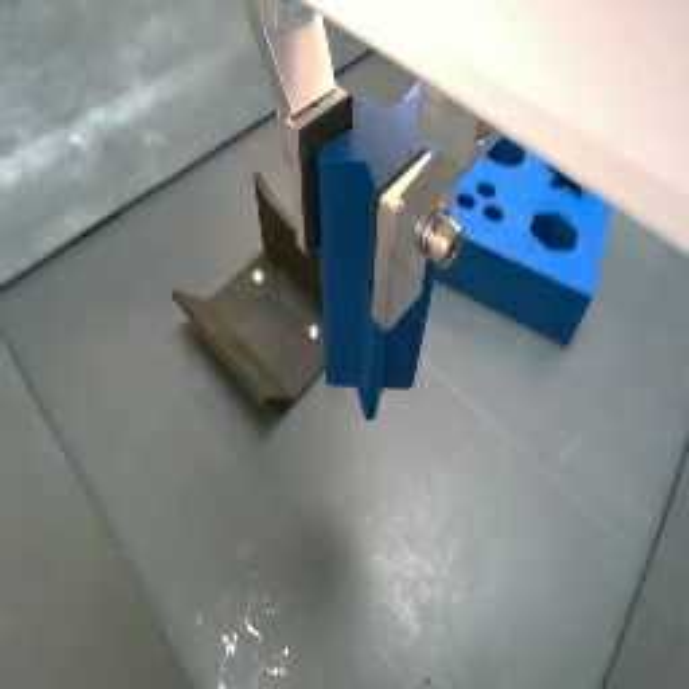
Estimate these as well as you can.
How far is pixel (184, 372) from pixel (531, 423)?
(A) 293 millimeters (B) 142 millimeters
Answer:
A
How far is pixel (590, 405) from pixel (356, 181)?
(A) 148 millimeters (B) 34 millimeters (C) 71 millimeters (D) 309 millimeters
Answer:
D
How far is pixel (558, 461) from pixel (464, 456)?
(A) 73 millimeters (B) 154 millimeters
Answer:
A
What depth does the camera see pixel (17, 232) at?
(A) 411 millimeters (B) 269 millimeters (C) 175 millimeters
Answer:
A
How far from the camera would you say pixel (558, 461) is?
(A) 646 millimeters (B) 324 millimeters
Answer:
B
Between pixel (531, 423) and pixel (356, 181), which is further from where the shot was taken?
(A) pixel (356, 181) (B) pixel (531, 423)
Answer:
B
